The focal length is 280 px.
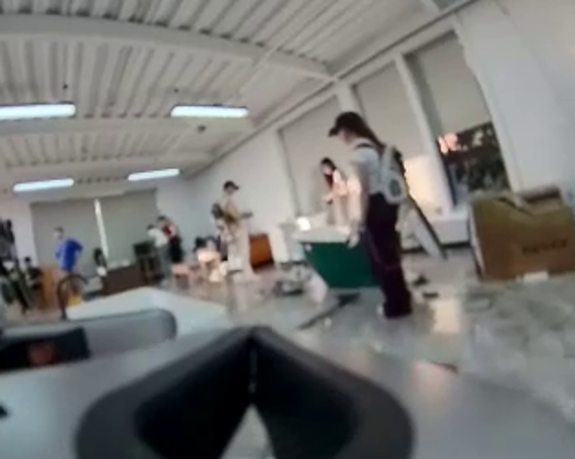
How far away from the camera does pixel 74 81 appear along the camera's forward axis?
2.335m

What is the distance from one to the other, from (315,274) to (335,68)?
2.961 meters

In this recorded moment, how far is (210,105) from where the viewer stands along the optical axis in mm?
3375

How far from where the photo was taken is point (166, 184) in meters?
5.573

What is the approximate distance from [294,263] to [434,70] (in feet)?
11.707

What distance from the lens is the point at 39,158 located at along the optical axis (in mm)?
3837

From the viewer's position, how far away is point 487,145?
283.9 cm

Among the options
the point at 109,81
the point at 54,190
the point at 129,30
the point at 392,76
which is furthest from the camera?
the point at 54,190

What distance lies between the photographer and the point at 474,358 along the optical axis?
1.257m

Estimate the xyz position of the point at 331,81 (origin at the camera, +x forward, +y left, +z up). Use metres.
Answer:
(3.943, -0.739, 2.292)

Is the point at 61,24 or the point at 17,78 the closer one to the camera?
the point at 61,24

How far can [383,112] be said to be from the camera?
369.8 cm

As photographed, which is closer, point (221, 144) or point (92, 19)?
point (92, 19)

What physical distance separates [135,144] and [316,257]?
13.273 ft

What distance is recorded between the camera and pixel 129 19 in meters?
1.776

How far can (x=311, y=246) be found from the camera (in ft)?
10.176

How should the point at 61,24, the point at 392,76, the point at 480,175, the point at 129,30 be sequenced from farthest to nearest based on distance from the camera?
the point at 392,76 > the point at 480,175 > the point at 129,30 > the point at 61,24

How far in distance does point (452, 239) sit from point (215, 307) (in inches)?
124.07

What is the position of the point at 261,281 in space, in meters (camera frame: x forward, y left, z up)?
(4.184, 0.382, -0.802)

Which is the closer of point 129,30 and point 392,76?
point 129,30

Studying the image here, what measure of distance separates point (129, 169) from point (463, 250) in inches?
234.57

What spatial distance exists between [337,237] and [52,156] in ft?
17.051

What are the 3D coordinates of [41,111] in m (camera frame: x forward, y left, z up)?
(1.995, 2.514, 1.166)
